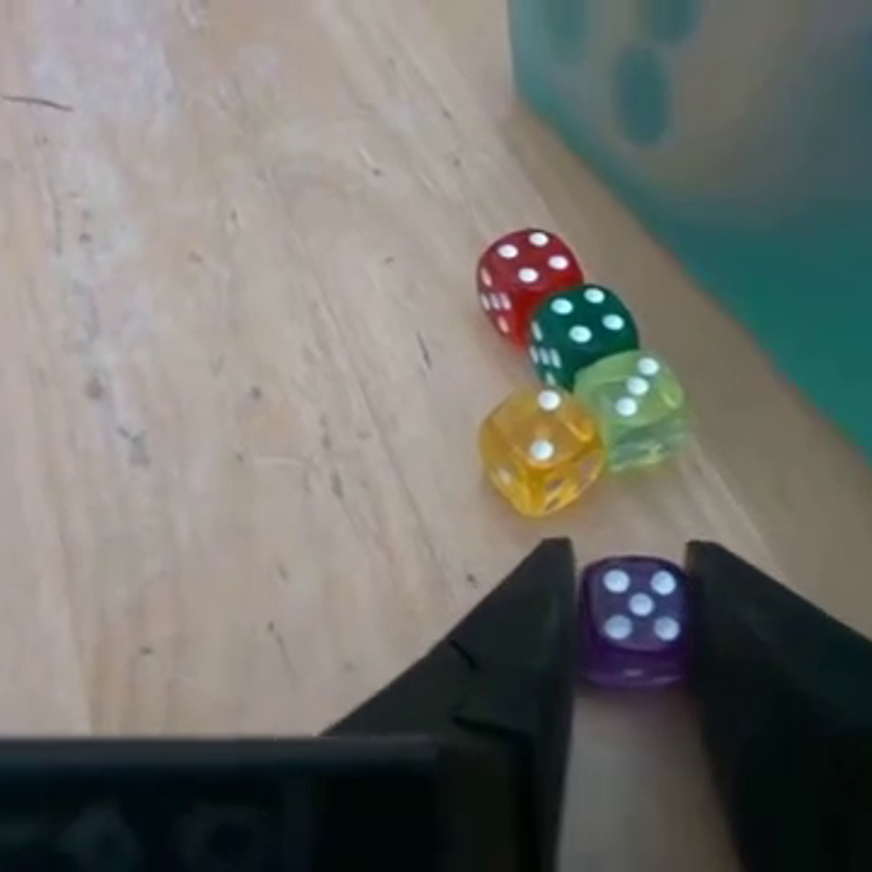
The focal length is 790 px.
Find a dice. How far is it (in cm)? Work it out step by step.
Location: (526, 267)
Edges: (488, 316), (557, 238)
Span in the image = √((557 - 488)² + (316 - 238)²) = 104 px
Actual span ≈ 1.7 cm
Depth = focal length · actual span / span in the image = 790 · 1.7 / 104 = 12.9 cm
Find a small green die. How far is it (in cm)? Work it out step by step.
Location: (580, 325)
Edges: (531, 359), (623, 304)
Span in the image = √((623 - 531)² + (359 - 304)²) = 107 px
Actual span ≈ 1.7 cm
Depth = focal length · actual span / span in the image = 790 · 1.7 / 107 = 12.6 cm
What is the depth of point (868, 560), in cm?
12.4
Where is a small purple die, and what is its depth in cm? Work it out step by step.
Location: (633, 604)
Edges: (634, 558), (634, 686)
Span in the image = 686 - 558 = 128 px
Actual span ≈ 1.6 cm
Depth = focal length · actual span / span in the image = 790 · 1.6 / 128 = 9.9 cm
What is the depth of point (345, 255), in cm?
14.3
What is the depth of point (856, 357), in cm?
11.9
